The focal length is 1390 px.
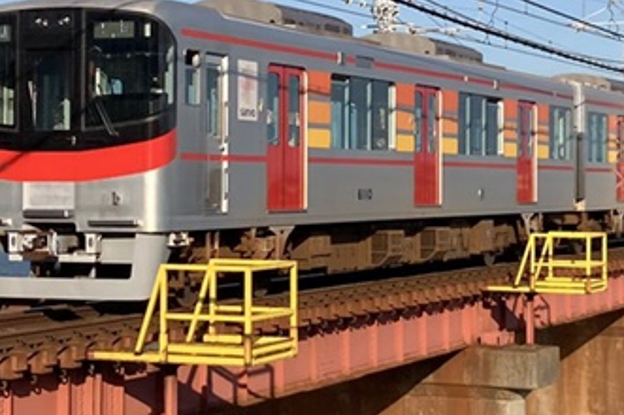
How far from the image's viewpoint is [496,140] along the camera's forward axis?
80.7 feet

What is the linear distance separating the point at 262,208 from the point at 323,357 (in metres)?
1.99

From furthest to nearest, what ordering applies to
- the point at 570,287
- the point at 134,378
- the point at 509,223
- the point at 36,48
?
the point at 509,223, the point at 570,287, the point at 36,48, the point at 134,378

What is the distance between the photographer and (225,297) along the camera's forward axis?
17923 millimetres

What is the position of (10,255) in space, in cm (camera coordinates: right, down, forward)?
(-339, 54, 1593)

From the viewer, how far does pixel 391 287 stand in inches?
768

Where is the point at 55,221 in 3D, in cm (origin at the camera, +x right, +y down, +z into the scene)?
(-279, 15, 1540)

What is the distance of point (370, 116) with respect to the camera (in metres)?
20.3

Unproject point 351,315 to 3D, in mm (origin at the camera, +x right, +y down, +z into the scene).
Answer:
(484, 1320, 16937)

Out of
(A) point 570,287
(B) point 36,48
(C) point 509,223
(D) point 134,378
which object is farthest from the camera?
(C) point 509,223

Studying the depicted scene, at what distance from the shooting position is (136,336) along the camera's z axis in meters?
13.3

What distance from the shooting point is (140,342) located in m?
12.5

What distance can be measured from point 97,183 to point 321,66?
469 cm

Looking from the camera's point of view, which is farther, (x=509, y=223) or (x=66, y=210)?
(x=509, y=223)

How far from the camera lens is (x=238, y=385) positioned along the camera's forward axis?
49.4 ft

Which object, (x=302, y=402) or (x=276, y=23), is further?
(x=302, y=402)

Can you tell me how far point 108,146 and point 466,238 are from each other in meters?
10.1

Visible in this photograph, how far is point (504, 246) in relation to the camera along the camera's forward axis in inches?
1007

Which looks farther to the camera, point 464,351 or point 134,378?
point 464,351

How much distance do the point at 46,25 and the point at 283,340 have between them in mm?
5104

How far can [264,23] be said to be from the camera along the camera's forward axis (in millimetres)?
17911

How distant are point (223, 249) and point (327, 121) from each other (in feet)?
9.79

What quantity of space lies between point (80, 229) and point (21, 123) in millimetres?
1533
